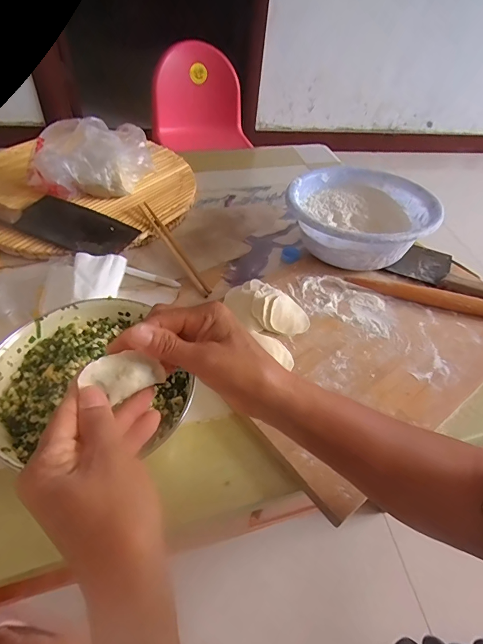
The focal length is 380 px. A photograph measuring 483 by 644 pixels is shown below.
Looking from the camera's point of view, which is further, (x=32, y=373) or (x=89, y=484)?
(x=32, y=373)

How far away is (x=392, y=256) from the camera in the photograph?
559mm

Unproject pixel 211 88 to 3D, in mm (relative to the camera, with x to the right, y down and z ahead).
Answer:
(-102, -803, 1314)

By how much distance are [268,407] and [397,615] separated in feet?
2.07

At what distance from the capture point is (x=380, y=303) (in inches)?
22.20

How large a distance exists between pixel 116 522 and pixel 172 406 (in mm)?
193

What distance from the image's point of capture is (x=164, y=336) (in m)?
0.26

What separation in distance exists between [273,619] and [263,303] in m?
0.58

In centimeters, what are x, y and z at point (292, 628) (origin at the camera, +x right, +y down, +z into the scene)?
(8.9, 53.9, 67.1)

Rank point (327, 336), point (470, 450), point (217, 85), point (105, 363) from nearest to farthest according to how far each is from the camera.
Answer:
point (105, 363), point (470, 450), point (327, 336), point (217, 85)

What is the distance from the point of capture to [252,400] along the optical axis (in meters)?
0.27

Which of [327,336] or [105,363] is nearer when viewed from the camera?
[105,363]

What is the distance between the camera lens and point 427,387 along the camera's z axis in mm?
468

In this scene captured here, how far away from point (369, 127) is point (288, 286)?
5.371ft

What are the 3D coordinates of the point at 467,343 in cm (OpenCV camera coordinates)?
(31.2, 3.0, 52.7)

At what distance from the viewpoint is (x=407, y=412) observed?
1.457 ft

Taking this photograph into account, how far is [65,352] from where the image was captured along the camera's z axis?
0.40m

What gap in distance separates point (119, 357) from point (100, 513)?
103mm

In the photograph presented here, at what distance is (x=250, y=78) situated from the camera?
1633mm

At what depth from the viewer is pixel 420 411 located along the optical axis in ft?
1.47

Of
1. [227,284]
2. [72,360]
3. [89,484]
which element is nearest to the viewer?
[89,484]

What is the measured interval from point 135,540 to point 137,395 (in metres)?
0.10

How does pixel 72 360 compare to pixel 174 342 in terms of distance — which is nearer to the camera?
pixel 174 342
